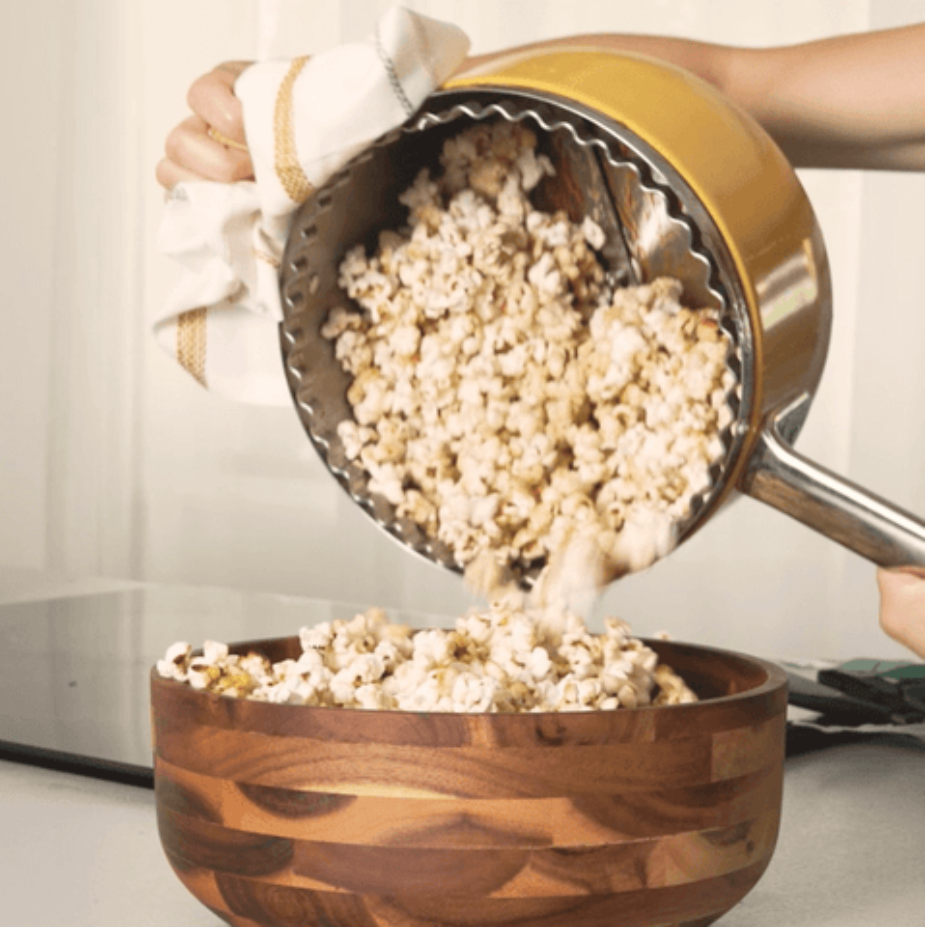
Along the camera's viewing axis, the gold pot body is 0.976 m out.
Point column 186, row 715 is at a depth of 0.852 m.
The distance between the camera and point column 389, row 126 comes out to 1.011 m.
In camera coordinates, point column 223, row 329 has a depth of 1.168 m.
The distance between the camera and point column 526, row 362 comes out to 1.087 m.
